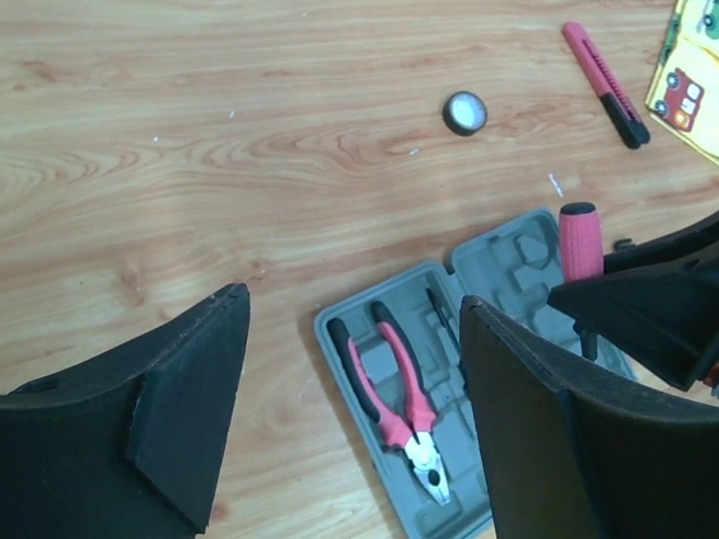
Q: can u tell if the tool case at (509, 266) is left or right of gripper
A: right
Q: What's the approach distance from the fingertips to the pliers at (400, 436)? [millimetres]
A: approximately 43 millimetres
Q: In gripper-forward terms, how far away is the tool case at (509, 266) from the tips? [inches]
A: approximately 7.6 inches
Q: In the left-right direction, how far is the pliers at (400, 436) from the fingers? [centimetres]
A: right by 3.3 centimetres
